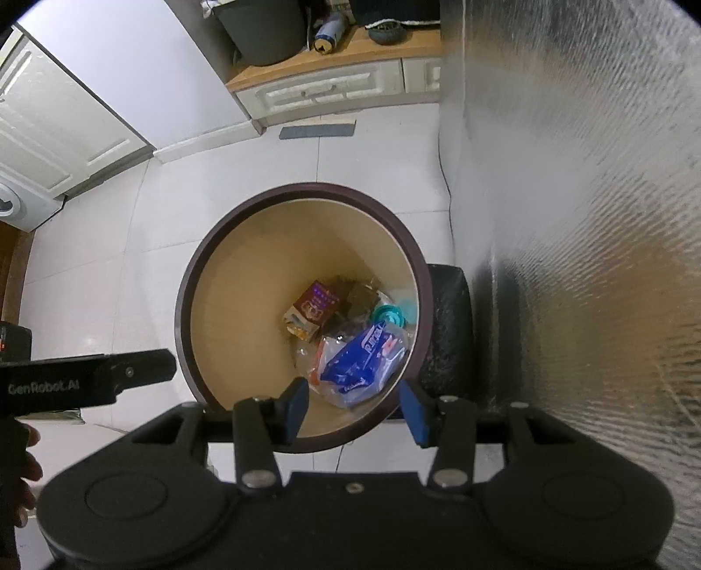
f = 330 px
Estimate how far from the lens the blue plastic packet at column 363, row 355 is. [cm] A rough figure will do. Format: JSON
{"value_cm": 44}
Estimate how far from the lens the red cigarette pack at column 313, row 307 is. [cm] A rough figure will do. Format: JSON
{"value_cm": 49}
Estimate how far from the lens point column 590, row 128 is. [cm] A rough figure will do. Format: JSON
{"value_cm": 11}
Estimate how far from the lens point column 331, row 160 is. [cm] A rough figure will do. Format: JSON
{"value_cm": 89}
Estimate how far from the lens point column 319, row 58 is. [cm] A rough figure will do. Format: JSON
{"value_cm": 69}
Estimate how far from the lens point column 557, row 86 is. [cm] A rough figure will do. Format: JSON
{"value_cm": 13}
